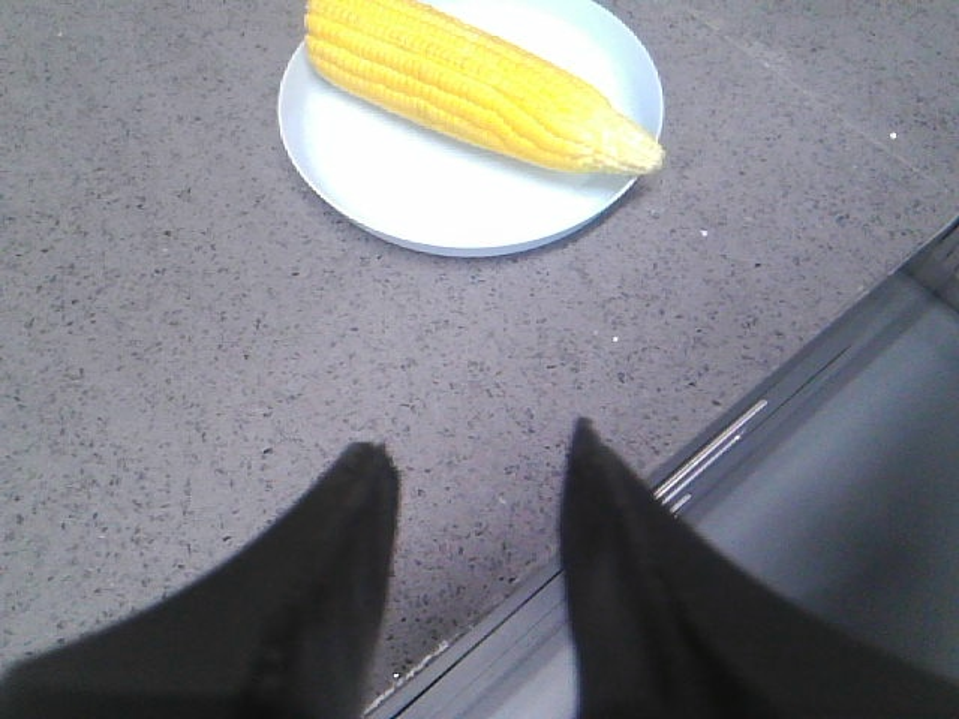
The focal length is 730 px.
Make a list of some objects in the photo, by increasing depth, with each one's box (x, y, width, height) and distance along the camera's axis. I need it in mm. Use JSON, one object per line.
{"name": "yellow corn cob", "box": [306, 0, 358, 174], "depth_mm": 330}
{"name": "white plate", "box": [279, 0, 385, 256], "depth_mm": 347}

